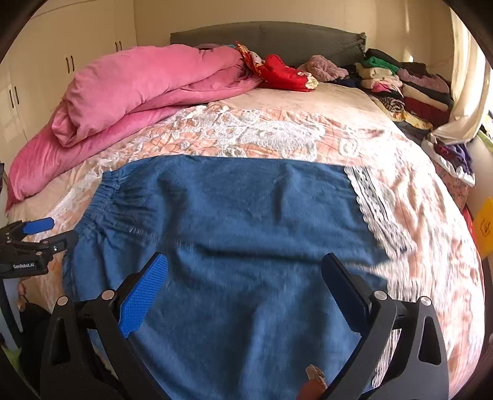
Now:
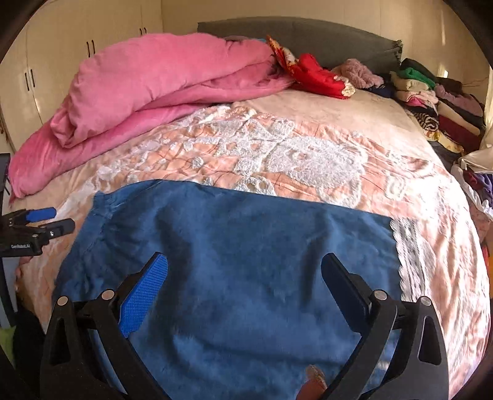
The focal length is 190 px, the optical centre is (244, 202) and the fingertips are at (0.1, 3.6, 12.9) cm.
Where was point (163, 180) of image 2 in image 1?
[160, 156]
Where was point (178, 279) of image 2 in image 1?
[177, 211]
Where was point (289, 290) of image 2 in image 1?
[263, 211]
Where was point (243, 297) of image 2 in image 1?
[229, 218]
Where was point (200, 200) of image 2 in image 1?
[191, 165]
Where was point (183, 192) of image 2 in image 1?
[177, 161]
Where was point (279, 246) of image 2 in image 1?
[253, 186]
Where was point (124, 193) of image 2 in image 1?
[129, 168]
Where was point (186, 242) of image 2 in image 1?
[183, 189]
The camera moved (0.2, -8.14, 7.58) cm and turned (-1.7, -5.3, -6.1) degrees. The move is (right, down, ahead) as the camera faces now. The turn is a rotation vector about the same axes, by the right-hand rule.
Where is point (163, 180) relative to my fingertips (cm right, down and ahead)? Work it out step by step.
In image 1: (160, 156)
Lens distortion: too large to triangulate
Depth by eye ≈ 26.9 cm
Right of the camera ≈ -12.4 cm
Down from the camera ≈ -3.3 cm
From the fingertips = (right, down, depth) - fingertips = (-12.4, -3.3, 26.9) - (0.1, 3.6, 12.9) = (-12.5, -6.9, 14.0) cm
Is that point where the fingertips would close? no
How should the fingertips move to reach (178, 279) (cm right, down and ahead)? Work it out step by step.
In image 1: (177, 211)
Lens distortion: too large to triangulate
Depth by eye ≈ 17.3 cm
Right of the camera ≈ -6.8 cm
Down from the camera ≈ 7.9 cm
From the fingertips = (right, down, depth) - fingertips = (-6.8, 7.9, 17.3) - (0.1, 3.6, 12.9) = (-6.9, 4.3, 4.4) cm
Is that point where the fingertips would close? no
